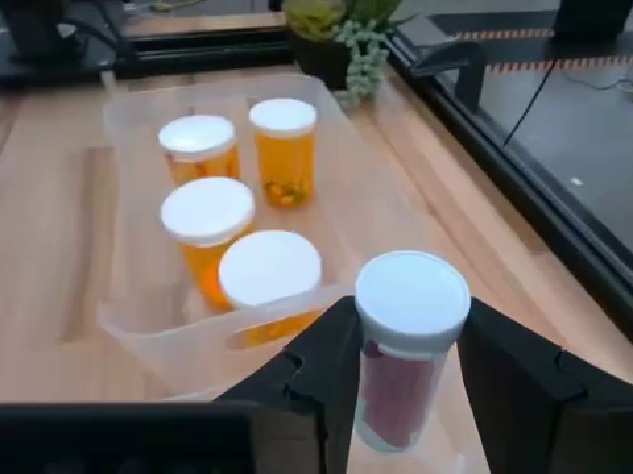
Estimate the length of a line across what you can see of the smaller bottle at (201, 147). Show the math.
True size ≈ 4.1 cm
Endpoints: (165, 152), (236, 144)
Size in the image = sqrt((236 - 165)^2 + (152 - 144)^2) = 71 px
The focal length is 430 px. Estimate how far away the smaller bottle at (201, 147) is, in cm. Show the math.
Depth = focal length * true size / size in the image = 430 * 4.1 / 71 = 24.8 cm
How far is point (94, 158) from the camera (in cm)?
35.5
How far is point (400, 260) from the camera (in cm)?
10.4
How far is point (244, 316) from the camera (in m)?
0.17
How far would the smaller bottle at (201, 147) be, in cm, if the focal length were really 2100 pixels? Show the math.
Depth = focal length * true size / size in the image = 2100 * 4.1 / 71 = 121.3 cm
